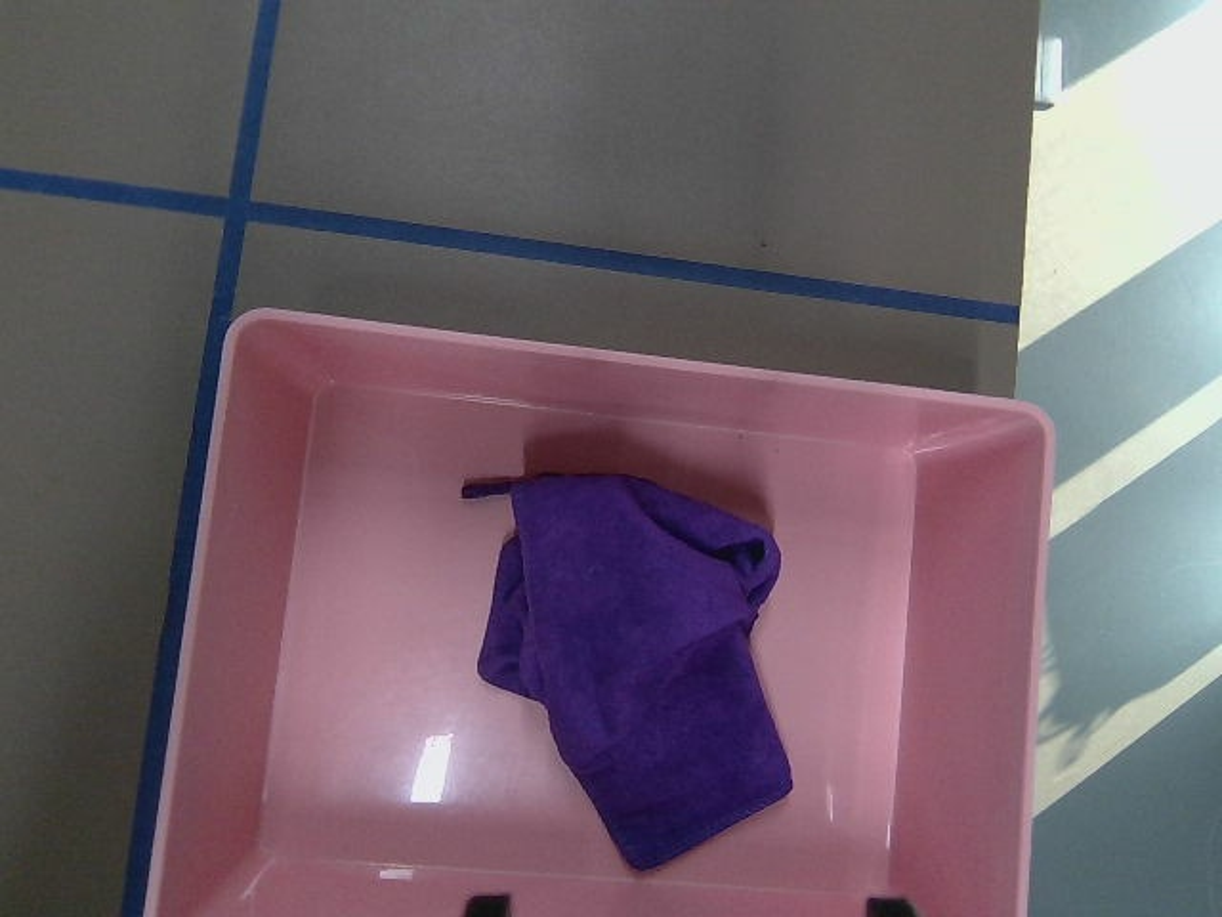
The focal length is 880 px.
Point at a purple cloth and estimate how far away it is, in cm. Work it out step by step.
Pixel: (640, 690)
Endpoints: (617, 474), (651, 870)
Apparent size = √((651 - 617)² + (870 - 474)²) = 397 px
Real size ≈ 18.9 cm
Depth = focal length × real size / apparent size = 880 × 18.9 / 397 = 41.9 cm
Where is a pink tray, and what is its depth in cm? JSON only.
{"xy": [289, 575], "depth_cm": 41.3}
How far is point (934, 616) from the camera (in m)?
0.422
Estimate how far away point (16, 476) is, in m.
0.411
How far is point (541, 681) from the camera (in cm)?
38.6
